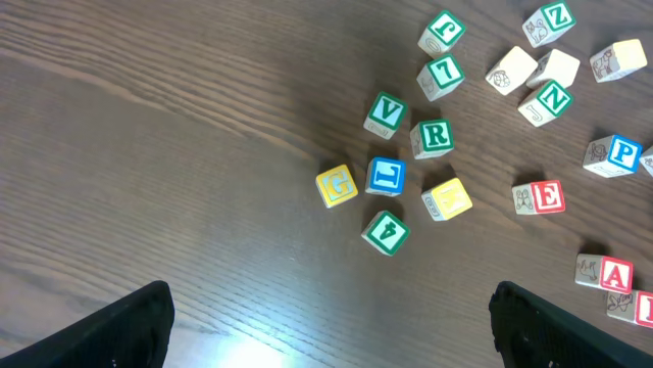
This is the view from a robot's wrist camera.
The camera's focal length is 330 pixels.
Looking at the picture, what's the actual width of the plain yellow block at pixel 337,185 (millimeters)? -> 31 mm, roughly.
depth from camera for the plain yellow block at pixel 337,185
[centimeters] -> It's about 29.9 cm away.
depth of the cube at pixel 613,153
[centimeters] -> Estimated at 31.6 cm.
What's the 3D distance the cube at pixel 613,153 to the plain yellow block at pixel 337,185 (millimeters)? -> Looks like 269 mm.
